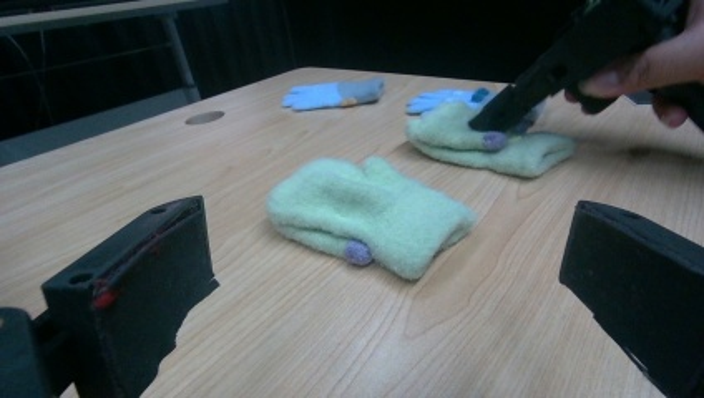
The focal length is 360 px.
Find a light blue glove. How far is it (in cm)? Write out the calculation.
Position in the image: (337, 95)
Edges: (282, 99), (383, 90)
Size in pixels = √((383 − 282)² + (99 − 90)²) = 101 px
True size ≈ 13.3 cm
Distance from the camera = focal length × true size ÷ size in pixels = 360 × 13.3 ÷ 101 = 47.4 cm
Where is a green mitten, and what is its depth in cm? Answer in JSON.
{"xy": [357, 211], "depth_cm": 20.5}
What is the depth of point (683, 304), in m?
0.061
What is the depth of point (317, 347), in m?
0.154
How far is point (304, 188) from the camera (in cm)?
22.0
